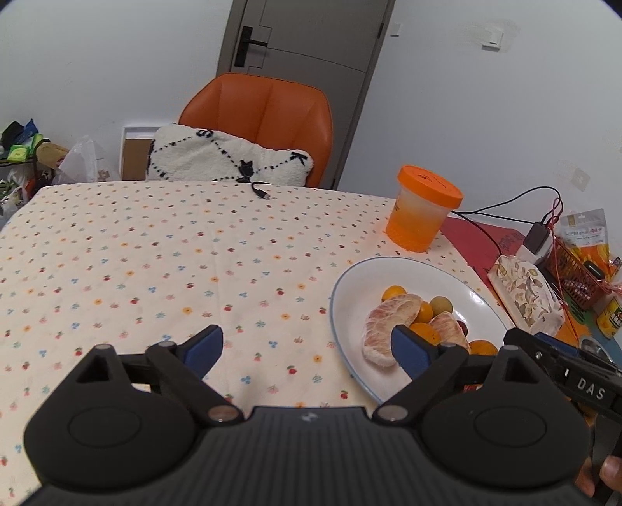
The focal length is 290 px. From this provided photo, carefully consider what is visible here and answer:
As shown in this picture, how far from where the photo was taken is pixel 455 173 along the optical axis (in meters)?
0.985

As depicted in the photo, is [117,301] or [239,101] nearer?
[117,301]

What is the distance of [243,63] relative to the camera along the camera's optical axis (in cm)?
122.1

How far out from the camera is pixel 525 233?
71.4 cm

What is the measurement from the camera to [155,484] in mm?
34

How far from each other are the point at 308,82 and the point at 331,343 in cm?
155.6

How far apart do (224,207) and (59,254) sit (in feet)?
0.745

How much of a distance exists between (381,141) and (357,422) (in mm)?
1562

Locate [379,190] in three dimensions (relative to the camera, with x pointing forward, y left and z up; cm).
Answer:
(146.8, -37.3, 36.4)

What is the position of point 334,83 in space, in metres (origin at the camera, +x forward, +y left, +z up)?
(1.431, -0.148, 1.004)

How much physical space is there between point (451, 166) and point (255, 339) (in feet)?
3.528

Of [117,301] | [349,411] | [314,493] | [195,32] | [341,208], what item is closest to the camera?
[314,493]

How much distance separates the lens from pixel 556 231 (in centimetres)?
55.2

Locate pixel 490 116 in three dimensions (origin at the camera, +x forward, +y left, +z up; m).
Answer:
(0.784, -0.648, 0.511)

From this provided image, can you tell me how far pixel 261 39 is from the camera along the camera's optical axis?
1.155m

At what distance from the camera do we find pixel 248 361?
21.0 centimetres

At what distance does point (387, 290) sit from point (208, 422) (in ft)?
0.814

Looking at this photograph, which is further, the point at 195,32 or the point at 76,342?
the point at 195,32

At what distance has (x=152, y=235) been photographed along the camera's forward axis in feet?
0.973

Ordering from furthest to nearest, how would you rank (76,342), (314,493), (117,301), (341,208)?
1. (341,208)
2. (117,301)
3. (76,342)
4. (314,493)

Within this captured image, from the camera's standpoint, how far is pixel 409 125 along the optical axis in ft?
3.943

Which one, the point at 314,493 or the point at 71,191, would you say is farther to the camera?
the point at 71,191

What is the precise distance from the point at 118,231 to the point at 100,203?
3.32 inches
